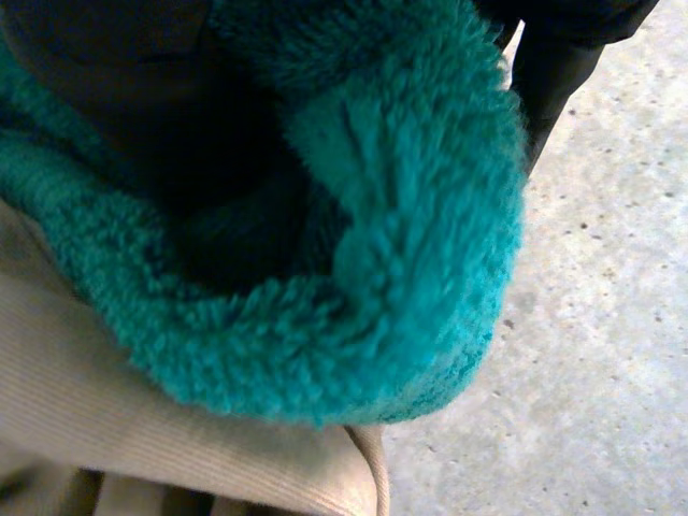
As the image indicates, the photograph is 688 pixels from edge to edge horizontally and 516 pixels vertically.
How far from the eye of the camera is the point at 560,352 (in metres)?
0.485

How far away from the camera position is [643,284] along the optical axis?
0.486m

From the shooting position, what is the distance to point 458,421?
0.484m

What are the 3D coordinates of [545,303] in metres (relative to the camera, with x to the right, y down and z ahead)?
(0.236, 0.057, 0.485)

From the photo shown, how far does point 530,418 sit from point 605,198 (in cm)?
26.9

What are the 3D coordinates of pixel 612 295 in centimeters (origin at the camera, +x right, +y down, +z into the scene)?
(31.4, 4.7, 48.6)

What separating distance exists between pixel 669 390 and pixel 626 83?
36.1 cm

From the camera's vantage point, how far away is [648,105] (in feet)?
1.605

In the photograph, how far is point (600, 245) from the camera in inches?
19.14

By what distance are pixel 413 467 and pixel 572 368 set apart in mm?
216

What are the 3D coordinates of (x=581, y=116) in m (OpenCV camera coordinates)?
(0.280, -0.160, 0.488)

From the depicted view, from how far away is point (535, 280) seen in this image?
48.5cm

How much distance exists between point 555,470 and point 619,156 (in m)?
0.371

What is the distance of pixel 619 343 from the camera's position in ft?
1.591

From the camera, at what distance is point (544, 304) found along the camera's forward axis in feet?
1.592

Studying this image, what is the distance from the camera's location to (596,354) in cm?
48.5

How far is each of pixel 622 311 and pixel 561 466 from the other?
0.192 m

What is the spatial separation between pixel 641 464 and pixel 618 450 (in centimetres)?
3.0
